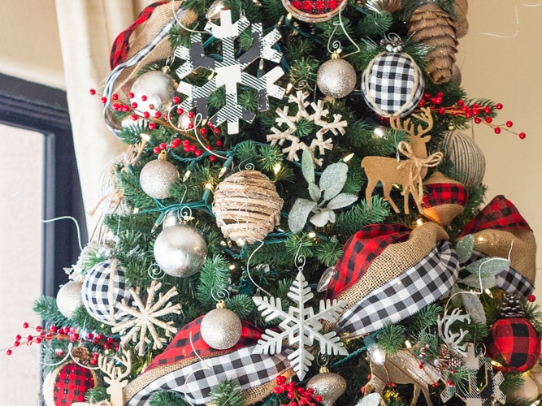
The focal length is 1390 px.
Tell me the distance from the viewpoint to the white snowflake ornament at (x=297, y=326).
1.93 meters

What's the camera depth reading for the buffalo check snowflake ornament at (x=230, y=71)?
2.04 meters

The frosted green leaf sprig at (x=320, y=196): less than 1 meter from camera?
Nope

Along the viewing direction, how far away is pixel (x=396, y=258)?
1.91 meters

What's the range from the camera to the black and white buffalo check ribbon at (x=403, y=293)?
1.91 meters

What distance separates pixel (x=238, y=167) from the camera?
2.04 meters

